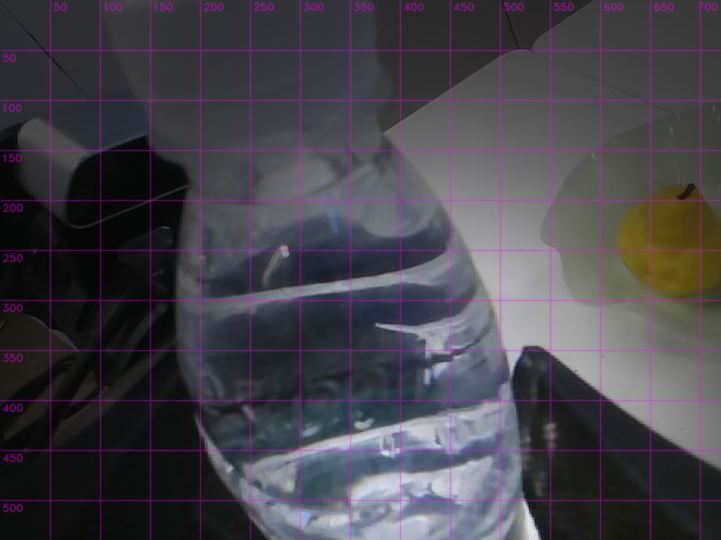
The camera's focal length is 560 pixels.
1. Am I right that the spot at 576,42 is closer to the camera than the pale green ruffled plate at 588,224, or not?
No.
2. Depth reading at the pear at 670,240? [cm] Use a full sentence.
In camera coordinates, the pear at 670,240 has a depth of 37.2 centimeters.
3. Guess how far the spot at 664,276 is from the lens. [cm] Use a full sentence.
Along the camera's viewing axis, the spot at 664,276 is 38.8 centimeters out.
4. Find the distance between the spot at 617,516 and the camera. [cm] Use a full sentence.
In camera coordinates, the spot at 617,516 has a depth of 7.7 centimeters.
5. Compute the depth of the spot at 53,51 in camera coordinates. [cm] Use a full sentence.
In this image, the depth of the spot at 53,51 is roughly 95.1 centimeters.
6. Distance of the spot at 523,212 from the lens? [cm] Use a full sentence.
The photo places the spot at 523,212 at a depth of 54.8 centimeters.
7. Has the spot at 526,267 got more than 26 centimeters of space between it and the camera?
Yes.
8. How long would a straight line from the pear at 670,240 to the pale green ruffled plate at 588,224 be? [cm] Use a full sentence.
The actual distance between the pear at 670,240 and the pale green ruffled plate at 588,224 is close to 8.6 centimeters.
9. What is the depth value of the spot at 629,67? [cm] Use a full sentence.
In camera coordinates, the spot at 629,67 has a depth of 62.0 centimeters.
